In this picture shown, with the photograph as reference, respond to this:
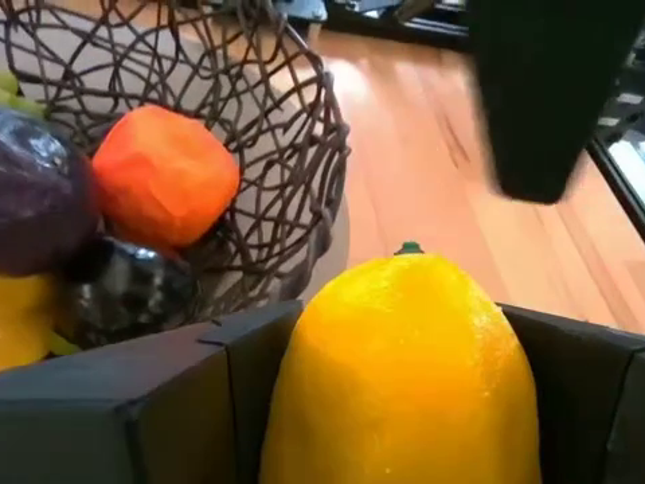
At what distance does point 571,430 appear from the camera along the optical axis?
7.0 centimetres

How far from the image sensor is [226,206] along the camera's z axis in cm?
25.5

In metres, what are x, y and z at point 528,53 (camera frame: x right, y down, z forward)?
(0.034, -0.031, 0.070)

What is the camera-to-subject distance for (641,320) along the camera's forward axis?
1.143 feet

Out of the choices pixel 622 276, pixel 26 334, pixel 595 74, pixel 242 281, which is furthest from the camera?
pixel 622 276

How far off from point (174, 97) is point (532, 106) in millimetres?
284

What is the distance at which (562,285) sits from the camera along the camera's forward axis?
0.353 meters

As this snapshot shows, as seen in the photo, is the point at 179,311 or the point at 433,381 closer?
the point at 433,381

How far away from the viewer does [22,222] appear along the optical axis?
0.533 ft

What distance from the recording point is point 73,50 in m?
0.308

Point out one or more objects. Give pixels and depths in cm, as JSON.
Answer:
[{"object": "round orange fruit", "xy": [164, 176], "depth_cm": 22.7}]

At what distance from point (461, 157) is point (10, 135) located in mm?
353

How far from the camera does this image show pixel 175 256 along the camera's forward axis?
0.705 feet

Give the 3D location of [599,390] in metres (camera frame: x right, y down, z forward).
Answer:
(0.043, 0.023, 0.064)

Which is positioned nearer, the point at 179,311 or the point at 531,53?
the point at 531,53

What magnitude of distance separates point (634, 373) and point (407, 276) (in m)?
0.041

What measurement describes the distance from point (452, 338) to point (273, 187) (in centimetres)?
21.4

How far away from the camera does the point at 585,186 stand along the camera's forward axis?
0.424 meters
